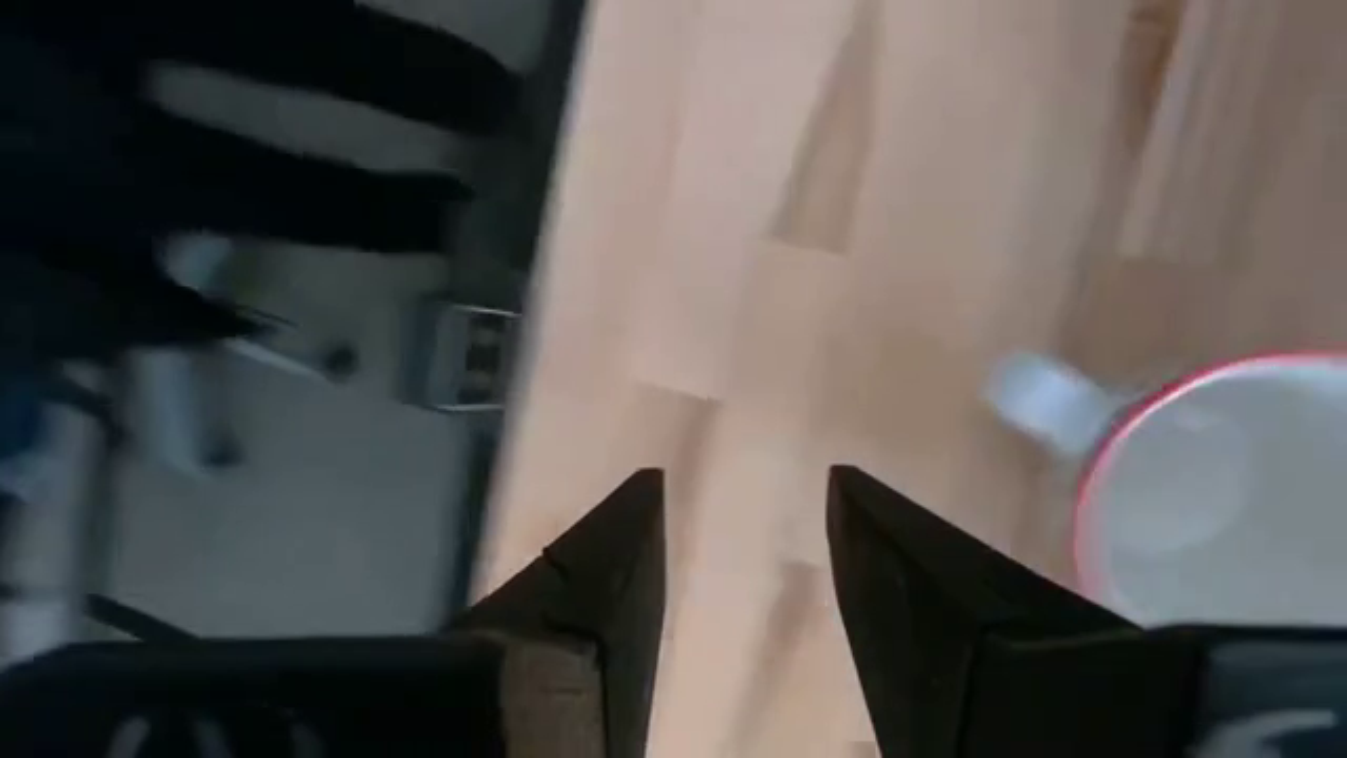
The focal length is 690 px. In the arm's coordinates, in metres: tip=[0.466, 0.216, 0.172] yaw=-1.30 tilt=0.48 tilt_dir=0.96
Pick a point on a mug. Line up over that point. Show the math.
Mug: pixel (1204, 455)
Spot straight below the gripper: (850, 430)
Gap right in the image: about 0.122 m
Gap up in the image: about -0.007 m
Image right, in the arm's axes = (cos(yaw), sin(yaw)) = (cos(-1.30), sin(-1.30)) = (0.267, -0.964)
Image up, in the arm's axes = (-sin(yaw), cos(yaw)) = (0.964, 0.267)
Move = gap right * image right + gap up * image up = 0.122 * (0.267, -0.964) + (-0.007) * (0.964, 0.267) = (0.026, -0.119) m
New position = tip + move = (0.466, 0.216) + (0.026, -0.119) = (0.492, 0.097) m
Distance to move = sqrt(0.026^2 + (-0.119)^2) = 0.122 m
Lined up before the move (within 0.02 m)? 0.122 >= 0.02, so no
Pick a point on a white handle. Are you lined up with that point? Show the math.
White handle: pixel (1044, 399)
Spot straight below the gripper: (850, 430)
Gap right in the image: about 0.055 m
Gap up in the image: about 0.014 m
Image right, in the arm's axes = (cos(yaw), sin(yaw)) = (cos(-1.30), sin(-1.30)) = (0.267, -0.964)
Image up, in the arm's axes = (-sin(yaw), cos(yaw)) = (0.964, 0.267)
Move = gap right * image right + gap up * image up = 0.055 * (0.267, -0.964) + 0.014 * (0.964, 0.267) = (0.028, -0.049) m
New position = tip + move = (0.466, 0.216) + (0.028, -0.049) = (0.494, 0.167) m
Distance to move = sqrt(0.028^2 + (-0.049)^2) = 0.056 m
Lined up (within 0.02 m)? 0.056 >= 0.02, so no
